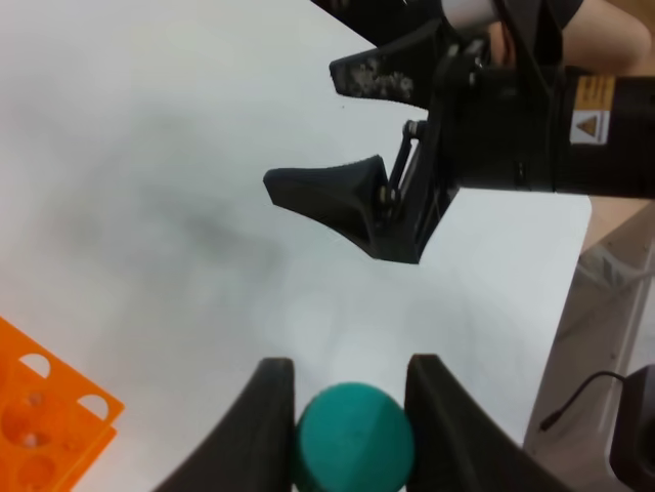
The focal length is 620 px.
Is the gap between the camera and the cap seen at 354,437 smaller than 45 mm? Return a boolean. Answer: False
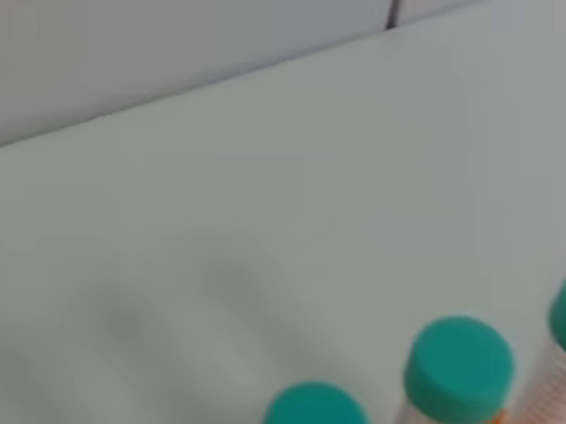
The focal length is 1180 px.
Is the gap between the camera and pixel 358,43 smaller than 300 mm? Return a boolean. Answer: False
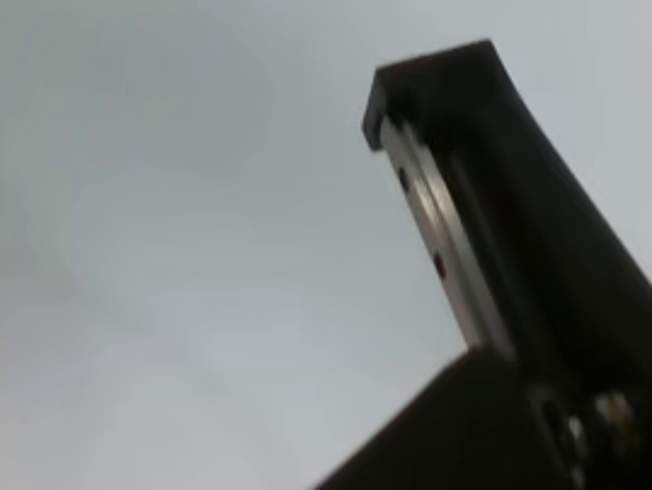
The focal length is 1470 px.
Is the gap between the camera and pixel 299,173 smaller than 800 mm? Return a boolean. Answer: True
